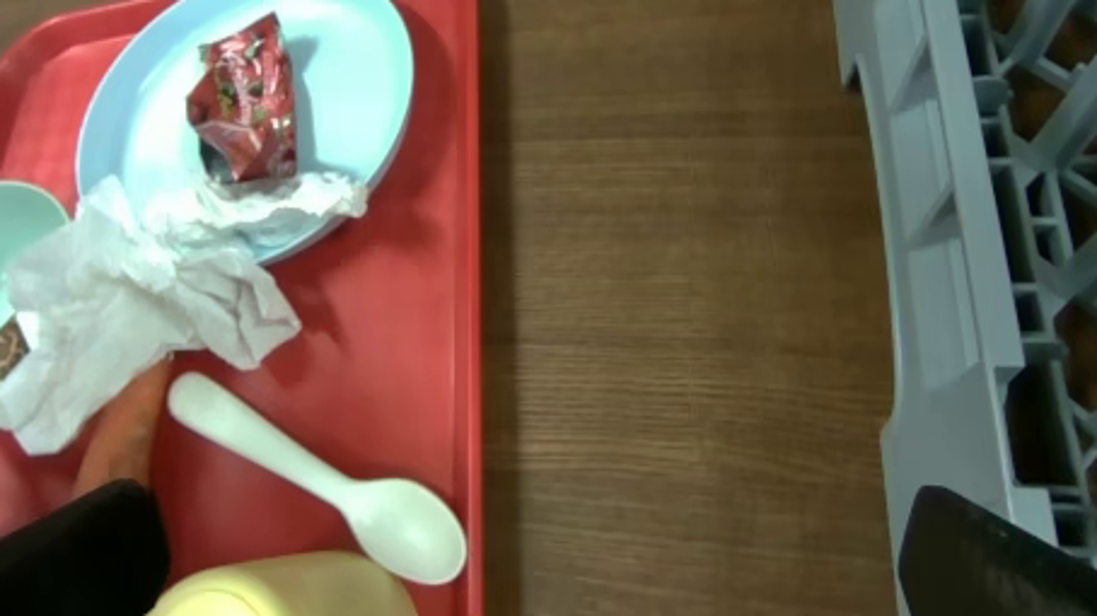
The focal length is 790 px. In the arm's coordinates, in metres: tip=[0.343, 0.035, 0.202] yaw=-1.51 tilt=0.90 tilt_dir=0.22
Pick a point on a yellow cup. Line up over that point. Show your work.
Yellow cup: pixel (310, 612)
Where the gripper would land: (640, 584)
Error right in the picture ≈ -0.095 m
Error up in the picture ≈ -0.010 m
Picture right, in the arm's axes = (cos(yaw), sin(yaw)) = (cos(-1.51), sin(-1.51)) = (0.061, -0.998)
Picture up, in the arm's axes = (-sin(yaw), cos(yaw)) = (0.998, 0.061)
Move = error right × picture right + error up × picture up = -0.095 × (0.061, -0.998) + (-0.010) × (0.998, 0.061) = (-0.016, 0.094) m
Goal = tip + move = (0.343, 0.035) + (-0.016, 0.094) = (0.327, 0.129) m
Length of the move = √((-0.016)² + 0.094²) = 0.095 m
Already lined up (within 0.02 m)? 0.095 ≥ 0.02, so no
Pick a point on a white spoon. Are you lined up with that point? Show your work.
White spoon: pixel (407, 530)
Where the gripper would land: (640, 584)
Error right in the picture ≈ -0.085 m
Error up in the picture ≈ 0.018 m
Picture right, in the arm's axes = (cos(yaw), sin(yaw)) = (cos(-1.51), sin(-1.51)) = (0.061, -0.998)
Picture up, in the arm's axes = (-sin(yaw), cos(yaw)) = (0.998, 0.061)
Move = error right × picture right + error up × picture up = -0.085 × (0.061, -0.998) + 0.018 × (0.998, 0.061) = (0.013, 0.086) m
Goal = tip + move = (0.343, 0.035) + (0.013, 0.086) = (0.356, 0.121) m
Length of the move = √(0.013² + 0.086²) = 0.087 m
Lined up (within 0.02 m)? 0.087 ≥ 0.02, so no
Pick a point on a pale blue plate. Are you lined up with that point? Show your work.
Pale blue plate: pixel (344, 27)
Where the gripper would land: (640, 584)
Error right in the picture ≈ -0.140 m
Error up in the picture ≈ 0.268 m
Picture right, in the arm's axes = (cos(yaw), sin(yaw)) = (cos(-1.51), sin(-1.51)) = (0.061, -0.998)
Picture up, in the arm's axes = (-sin(yaw), cos(yaw)) = (0.998, 0.061)
Move = error right × picture right + error up × picture up = -0.140 × (0.061, -0.998) + 0.268 × (0.998, 0.061) = (0.259, 0.156) m
Goal = tip + move = (0.343, 0.035) + (0.259, 0.156) = (0.602, 0.191) m
Length of the move = √(0.259² + 0.156²) = 0.302 m
Lined up (within 0.02 m)? 0.302 ≥ 0.02, so no
